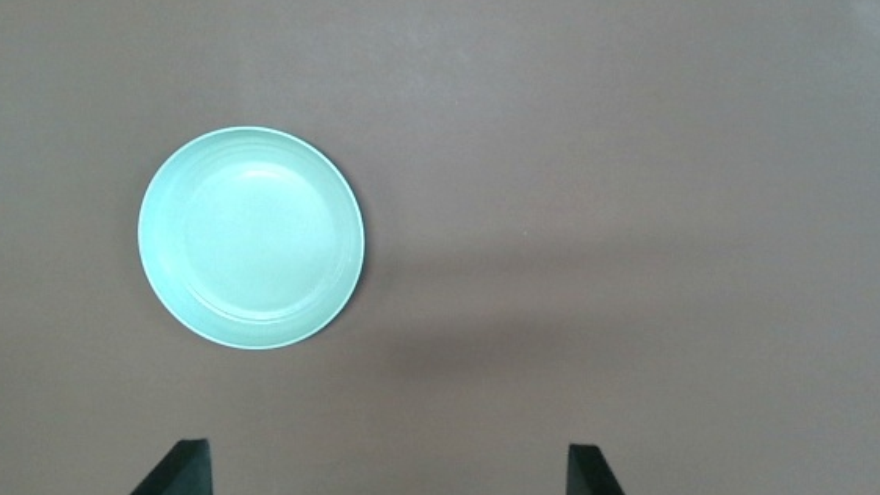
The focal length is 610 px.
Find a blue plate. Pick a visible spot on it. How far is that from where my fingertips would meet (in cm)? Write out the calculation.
Where the fingertips would meet: pixel (394, 456), depth ≈ 16.4 cm
Blue plate: pixel (251, 229), depth ≈ 54.9 cm
Ahead = object depth - fingertip depth = 54.9 - 16.4 = 38.5 cm
Right of the fingertips ≈ -15.5 cm
Down from the fingertips ≈ -6.6 cm
Total distance = √(ahead² + right² + down²) = √(38.5² + (-15.5)² + (-6.6)²) = 42.0 cm
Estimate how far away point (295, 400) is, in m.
0.577
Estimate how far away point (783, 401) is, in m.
0.574
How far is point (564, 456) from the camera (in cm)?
58.4
